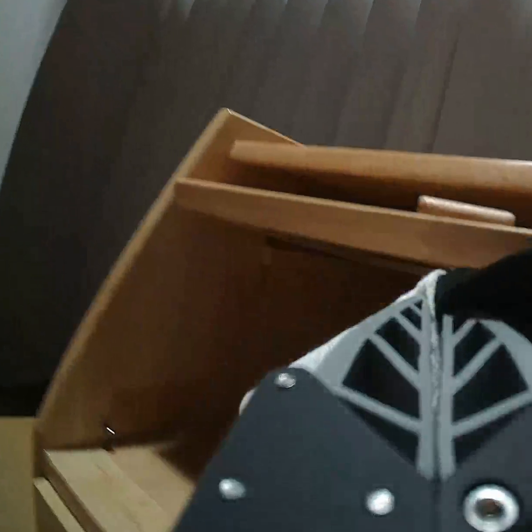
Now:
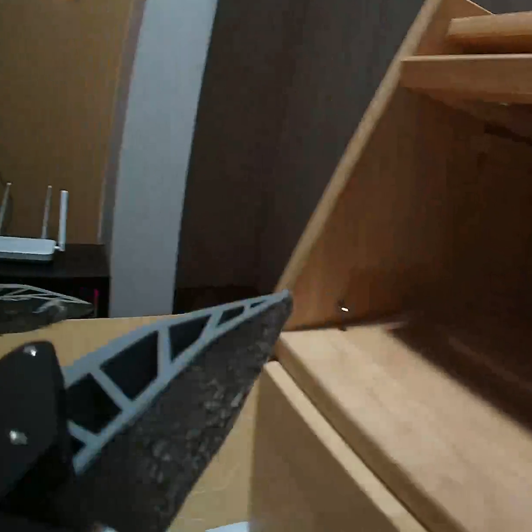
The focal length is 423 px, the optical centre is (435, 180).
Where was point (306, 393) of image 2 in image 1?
[73, 511]
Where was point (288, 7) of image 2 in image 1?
[118, 77]
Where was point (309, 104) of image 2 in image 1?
[129, 183]
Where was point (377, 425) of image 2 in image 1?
out of view
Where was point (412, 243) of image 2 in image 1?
[185, 361]
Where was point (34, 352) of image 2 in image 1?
on the gripper
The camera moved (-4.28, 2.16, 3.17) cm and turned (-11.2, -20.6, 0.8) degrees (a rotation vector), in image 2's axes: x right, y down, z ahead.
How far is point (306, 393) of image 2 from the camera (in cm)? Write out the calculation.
In image 1: (73, 511)
Lens distortion: too large to triangulate
Estimated depth ≈ 20.7 cm
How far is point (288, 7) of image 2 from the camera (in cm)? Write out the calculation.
In image 1: (118, 77)
Lens distortion: too large to triangulate
Estimated depth ≈ 221.1 cm
